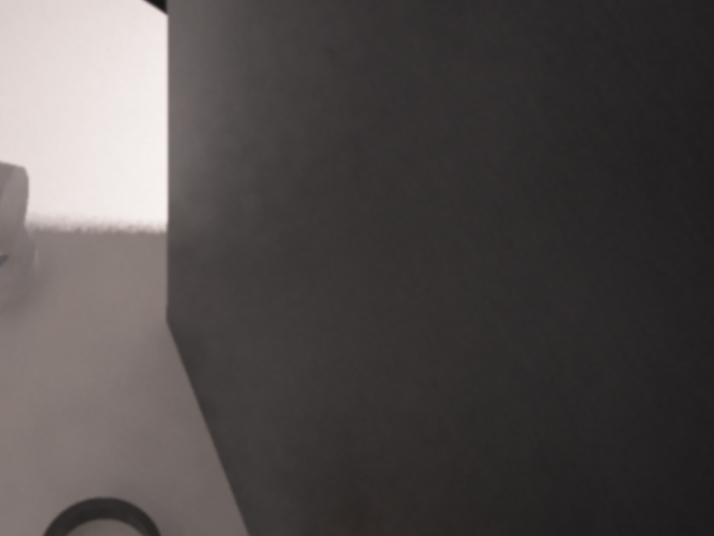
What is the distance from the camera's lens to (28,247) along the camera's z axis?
34.69 inches

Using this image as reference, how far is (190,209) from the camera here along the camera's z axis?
2.302 ft

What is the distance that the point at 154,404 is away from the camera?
85.1cm

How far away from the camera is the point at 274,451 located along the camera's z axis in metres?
0.651

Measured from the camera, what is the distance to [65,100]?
40.62 inches

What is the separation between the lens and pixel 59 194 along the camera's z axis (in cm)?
96.3

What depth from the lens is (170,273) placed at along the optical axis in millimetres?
826

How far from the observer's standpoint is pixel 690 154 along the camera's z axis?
23.8cm

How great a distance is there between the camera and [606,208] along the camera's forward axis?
270 mm
